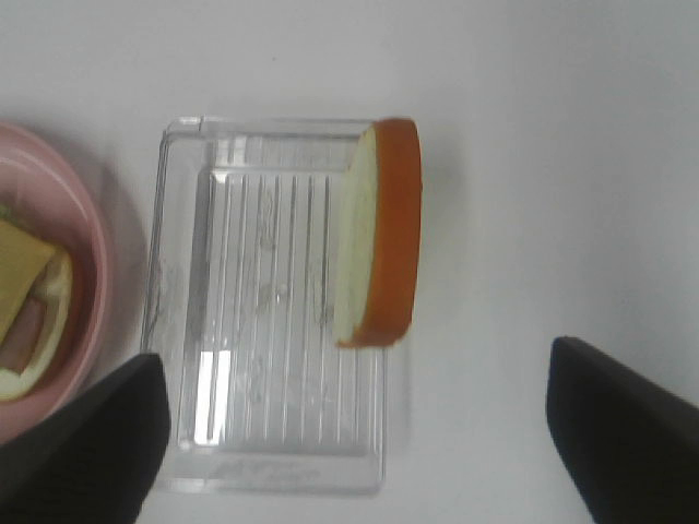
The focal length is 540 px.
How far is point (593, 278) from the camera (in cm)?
34.0
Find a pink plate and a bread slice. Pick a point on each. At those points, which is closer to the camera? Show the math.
Pink plate: pixel (39, 186), depth ≈ 35.1 cm
Bread slice: pixel (382, 191), depth ≈ 21.1 cm
Comparison: 21.1 < 35.1
Closer: bread slice
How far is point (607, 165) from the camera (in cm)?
35.2
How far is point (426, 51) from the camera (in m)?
0.367
